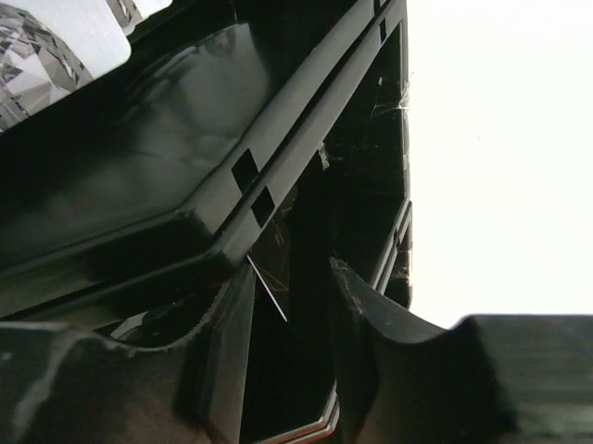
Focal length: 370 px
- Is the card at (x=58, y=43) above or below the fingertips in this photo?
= above
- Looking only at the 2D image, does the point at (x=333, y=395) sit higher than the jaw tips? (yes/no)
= no
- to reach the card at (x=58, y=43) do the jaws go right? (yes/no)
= no
